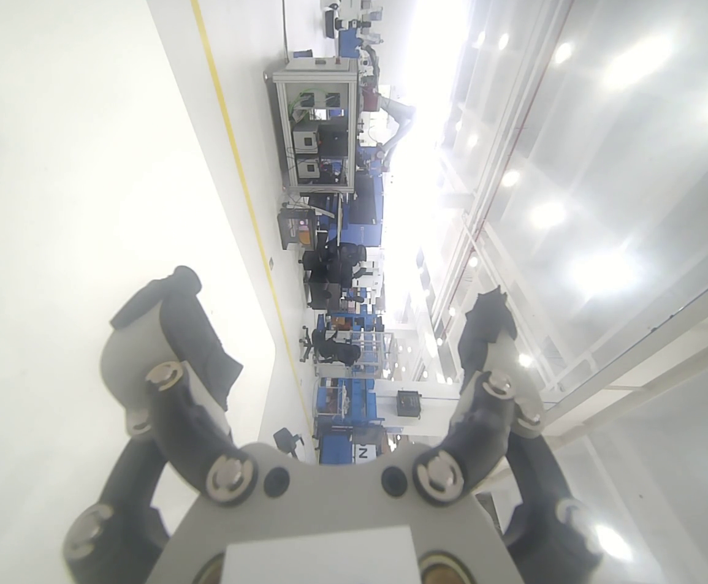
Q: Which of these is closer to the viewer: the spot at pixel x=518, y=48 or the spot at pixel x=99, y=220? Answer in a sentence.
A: Of the spot at pixel x=99, y=220 and the spot at pixel x=518, y=48, the one nearer the lens is the spot at pixel x=99, y=220.
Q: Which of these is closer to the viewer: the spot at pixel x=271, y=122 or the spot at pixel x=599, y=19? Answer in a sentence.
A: Of the spot at pixel x=599, y=19 and the spot at pixel x=271, y=122, the one nearer the lens is the spot at pixel x=271, y=122.
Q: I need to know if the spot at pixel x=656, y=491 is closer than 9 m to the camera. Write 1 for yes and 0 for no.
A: 1
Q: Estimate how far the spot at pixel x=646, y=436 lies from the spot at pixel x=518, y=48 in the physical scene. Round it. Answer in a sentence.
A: The distance of the spot at pixel x=518, y=48 from the spot at pixel x=646, y=436 is about 6.4 m.
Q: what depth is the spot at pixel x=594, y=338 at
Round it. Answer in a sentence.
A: From the viewpoint of this photo, the spot at pixel x=594, y=338 is 4.0 m away.
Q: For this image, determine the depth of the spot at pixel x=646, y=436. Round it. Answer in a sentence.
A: The range from the camera to the spot at pixel x=646, y=436 is 4.1 m.
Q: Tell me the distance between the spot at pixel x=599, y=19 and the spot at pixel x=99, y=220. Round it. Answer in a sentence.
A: The distance separating the spot at pixel x=599, y=19 and the spot at pixel x=99, y=220 is roughly 5.8 m.
